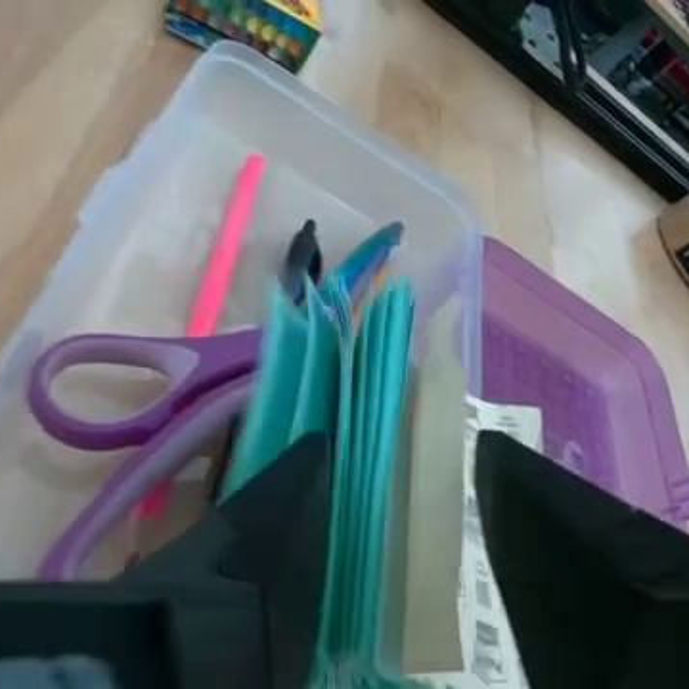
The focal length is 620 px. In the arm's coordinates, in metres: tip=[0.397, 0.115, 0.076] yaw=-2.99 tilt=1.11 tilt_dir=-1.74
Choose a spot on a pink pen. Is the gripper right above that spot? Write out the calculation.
Pink pen: at (228, 242)
Going straight down, the gripper lands at: (378, 468)
Gap right in the image ≈ -0.013 m
Gap up in the image ≈ 0.117 m
Image right, in the arm's axes = (cos(yaw), sin(yaw)) = (cos(-2.99), sin(-2.99)) = (-0.989, -0.151)
Image up, in the arm's axes = (-sin(yaw), cos(yaw)) = (0.151, -0.989)
Move = gap right × image right + gap up × image up = -0.013 × (-0.989, -0.151) + 0.117 × (0.151, -0.989) = (0.031, -0.114) m
New position = tip + move = (0.397, 0.115) + (0.031, -0.114) = (0.428, 0.001) m
Distance to move = √(0.031² + (-0.114)²) = 0.118 m
Lined up (within 0.02 m)? 0.118 ≥ 0.02, so no
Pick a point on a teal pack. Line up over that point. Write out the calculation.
Teal pack: at (358, 431)
Going straight down, the gripper lands at: (378, 468)
Gap right in the image ≈ -0.004 m
Gap up in the image ≈ 0.008 m
Image right, in the arm's axes = (cos(yaw), sin(yaw)) = (cos(-2.99), sin(-2.99)) = (-0.989, -0.151)
Image up, in the arm's axes = (-sin(yaw), cos(yaw)) = (0.151, -0.989)
Move = gap right × image right + gap up × image up = -0.004 × (-0.989, -0.151) + 0.008 × (0.151, -0.989) = (0.005, -0.007) m
New position = tip + move = (0.397, 0.115) + (0.005, -0.007) = (0.402, 0.108) m
Distance to move = √(0.005² + (-0.007)²) = 0.009 m
Lined up to begin with (within 0.02 m)? 0.009 < 0.02, so yes
